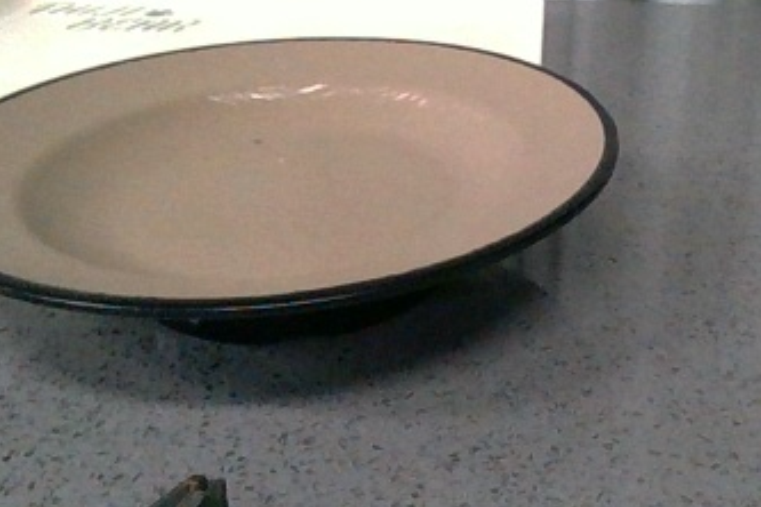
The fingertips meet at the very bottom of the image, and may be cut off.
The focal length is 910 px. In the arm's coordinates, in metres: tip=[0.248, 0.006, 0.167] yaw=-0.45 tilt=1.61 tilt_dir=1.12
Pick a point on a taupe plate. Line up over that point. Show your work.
Taupe plate: at (236, 181)
Where the gripper would land: below the image
Error right in the image ≈ -0.111 m
Error up in the image ≈ 0.246 m
Image right, in the arm's axes = (cos(yaw), sin(yaw)) = (cos(-0.45), sin(-0.45)) = (0.900, -0.435)
Image up, in the arm's axes = (-sin(yaw), cos(yaw)) = (0.435, 0.900)
Move = error right × image right + error up × image up = -0.111 × (0.900, -0.435) + 0.246 × (0.435, 0.900) = (0.007, 0.270) m
Target = tip + move = (0.248, 0.006) + (0.007, 0.270) = (0.255, 0.276) m
Length of the move = √(0.007² + 0.270²) = 0.270 m
Lined up to begin with (within 0.02 m)? 0.270 ≥ 0.02, so no
